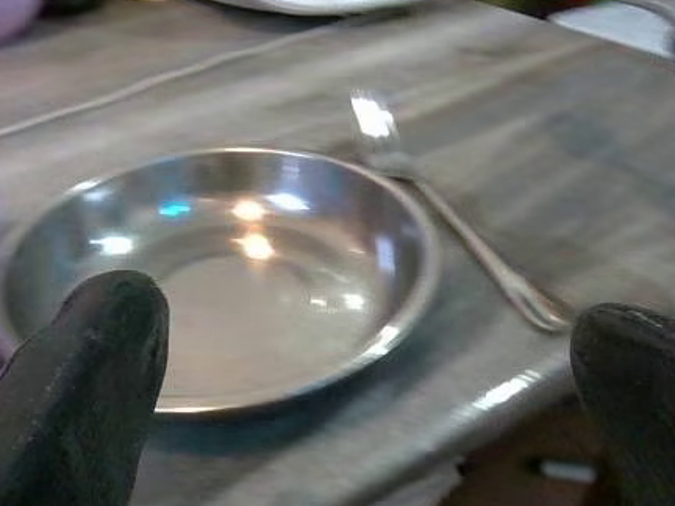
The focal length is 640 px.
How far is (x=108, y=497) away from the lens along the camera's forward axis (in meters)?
0.08

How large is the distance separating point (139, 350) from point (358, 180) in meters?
0.19

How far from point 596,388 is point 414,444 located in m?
0.10

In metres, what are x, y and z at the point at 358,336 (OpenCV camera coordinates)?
(0.007, 0.030, 0.224)

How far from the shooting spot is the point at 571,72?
1.477ft

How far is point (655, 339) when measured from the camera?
8.3 centimetres

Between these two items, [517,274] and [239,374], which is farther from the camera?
[517,274]

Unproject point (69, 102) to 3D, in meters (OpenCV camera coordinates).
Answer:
(-0.175, -0.098, 0.415)

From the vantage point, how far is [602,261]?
0.27m

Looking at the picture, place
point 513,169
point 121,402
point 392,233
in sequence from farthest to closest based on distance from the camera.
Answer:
point 513,169 > point 392,233 > point 121,402

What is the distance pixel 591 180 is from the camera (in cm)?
32.3

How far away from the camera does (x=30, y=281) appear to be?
21.3 cm

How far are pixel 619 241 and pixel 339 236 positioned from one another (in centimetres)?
12.3

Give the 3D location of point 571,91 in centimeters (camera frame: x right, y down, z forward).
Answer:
(15.3, -10.6, 42.3)

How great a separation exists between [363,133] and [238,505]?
238mm

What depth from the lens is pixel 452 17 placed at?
559 mm

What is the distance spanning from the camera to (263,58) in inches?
18.95

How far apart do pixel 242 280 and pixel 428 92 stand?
23.0 cm

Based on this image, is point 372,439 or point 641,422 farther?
point 372,439

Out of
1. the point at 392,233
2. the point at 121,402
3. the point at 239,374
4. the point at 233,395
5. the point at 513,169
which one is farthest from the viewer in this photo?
the point at 513,169

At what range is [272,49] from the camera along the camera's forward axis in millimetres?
498

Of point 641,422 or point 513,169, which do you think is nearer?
point 641,422

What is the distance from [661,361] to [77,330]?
72 millimetres
